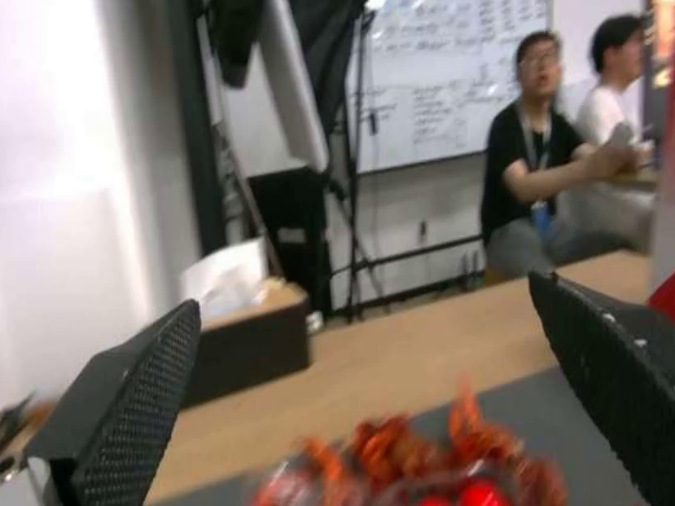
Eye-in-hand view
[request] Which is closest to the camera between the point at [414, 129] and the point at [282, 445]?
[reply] the point at [282, 445]
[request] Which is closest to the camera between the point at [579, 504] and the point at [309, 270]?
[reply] the point at [579, 504]
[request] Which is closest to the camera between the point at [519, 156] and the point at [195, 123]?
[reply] the point at [195, 123]
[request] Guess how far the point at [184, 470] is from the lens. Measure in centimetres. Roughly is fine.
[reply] 41 cm
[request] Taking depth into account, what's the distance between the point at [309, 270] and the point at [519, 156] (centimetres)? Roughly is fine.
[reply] 122 cm
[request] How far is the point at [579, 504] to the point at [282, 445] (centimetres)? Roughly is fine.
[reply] 27 cm
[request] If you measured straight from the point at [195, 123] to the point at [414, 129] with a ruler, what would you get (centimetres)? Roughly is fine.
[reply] 208 cm
